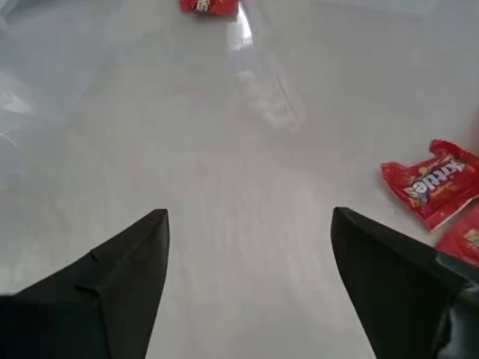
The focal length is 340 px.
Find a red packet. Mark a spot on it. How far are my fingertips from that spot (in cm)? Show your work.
Where the fingertips would meet: pixel (254, 228), depth ≈ 10.9 cm
Red packet: pixel (435, 186), depth ≈ 28.4 cm
Forward = object depth - fingertip depth = 28.4 - 10.9 = 17.5 cm
Right of the fingertips ≈ 17.1 cm
Down from the fingertips ≈ -0.5 cm
Distance = sqrt(forward^2 + right^2 + down^2) = sqrt(17.5^2 + 17.1^2 + (-0.5)^2) = 24.5 cm
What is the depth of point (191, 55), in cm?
42.9
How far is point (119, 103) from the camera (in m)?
0.417
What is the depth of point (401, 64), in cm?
36.7
